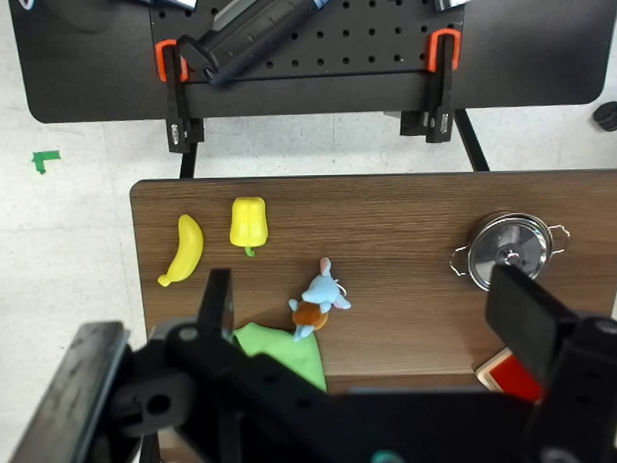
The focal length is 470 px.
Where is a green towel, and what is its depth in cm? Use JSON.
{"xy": [261, 339], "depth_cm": 61.9}
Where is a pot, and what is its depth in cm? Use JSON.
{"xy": [509, 236], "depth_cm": 55.6}
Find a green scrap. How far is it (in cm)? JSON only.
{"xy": [47, 155], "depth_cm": 125.4}
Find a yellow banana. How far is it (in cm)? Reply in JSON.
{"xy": [189, 248], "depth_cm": 57.1}
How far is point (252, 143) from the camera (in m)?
1.205
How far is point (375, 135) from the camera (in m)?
1.194
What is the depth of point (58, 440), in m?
0.081
